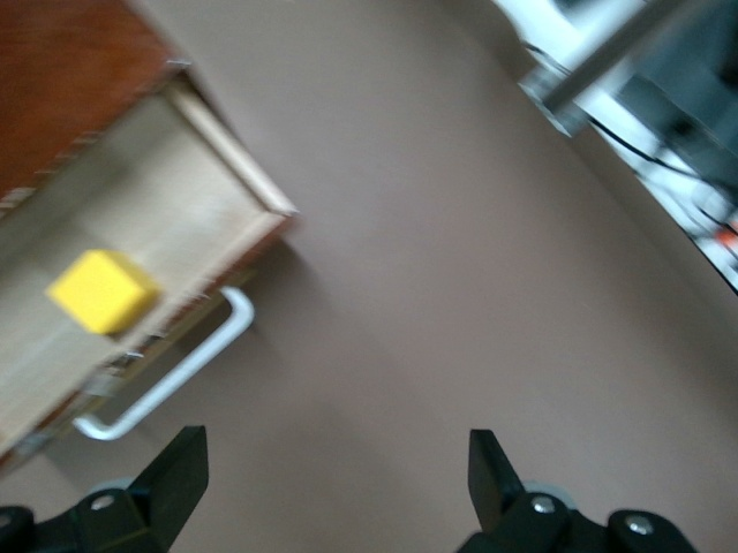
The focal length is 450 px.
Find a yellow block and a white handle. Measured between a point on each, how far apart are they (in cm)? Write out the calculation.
Yellow block: pixel (106, 293), depth ≈ 33.9 cm
White handle: pixel (239, 322), depth ≈ 37.2 cm
Difference across the image ≈ 9.5 cm
Depth difference = 37.2 - 33.9 = 3.3 cm
Distance = √(difference across the image² + depth difference²) = √(9.5² + 3.3²) = 10.1 cm
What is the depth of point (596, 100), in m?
0.558
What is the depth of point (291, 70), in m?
0.530
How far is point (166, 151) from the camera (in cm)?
39.6
